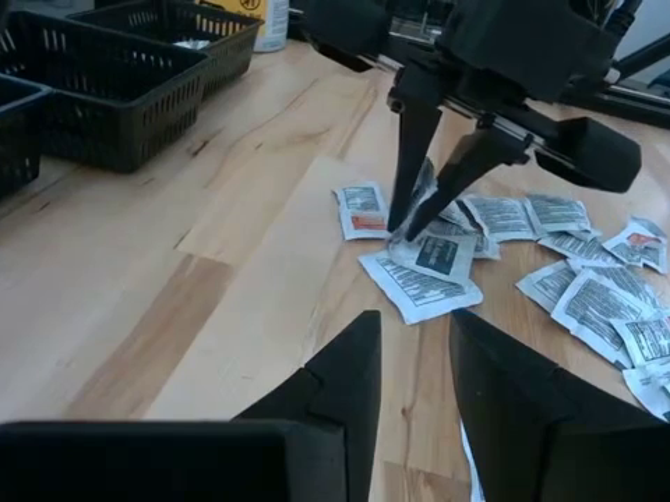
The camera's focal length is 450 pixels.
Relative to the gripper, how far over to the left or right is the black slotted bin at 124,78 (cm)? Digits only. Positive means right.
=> -20.4
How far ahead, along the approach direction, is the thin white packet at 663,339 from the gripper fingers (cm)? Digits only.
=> 11.8
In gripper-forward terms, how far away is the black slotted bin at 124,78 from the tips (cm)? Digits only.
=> 27.0
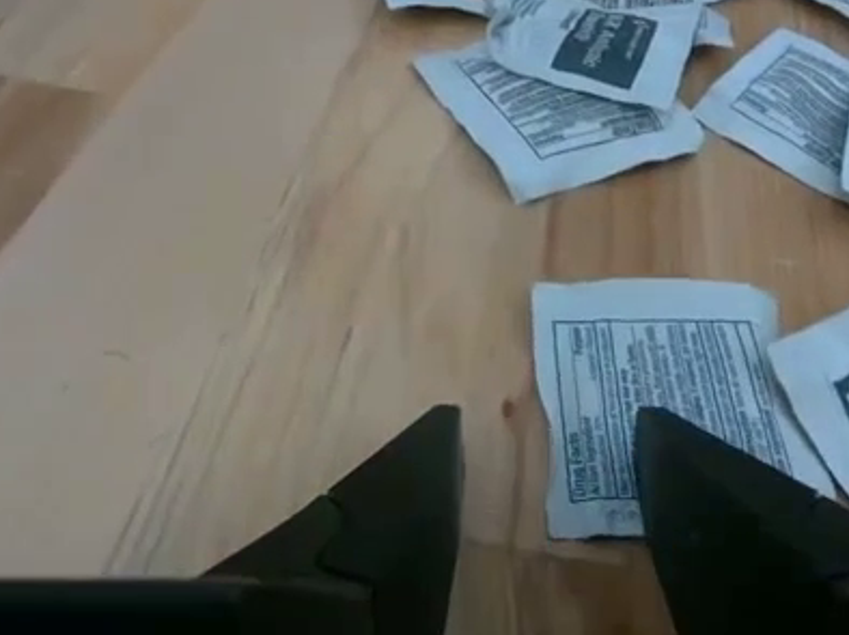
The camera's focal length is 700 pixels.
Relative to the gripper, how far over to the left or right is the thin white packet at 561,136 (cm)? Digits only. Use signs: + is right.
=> 0.6
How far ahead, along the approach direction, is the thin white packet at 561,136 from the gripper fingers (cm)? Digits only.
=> 6.3
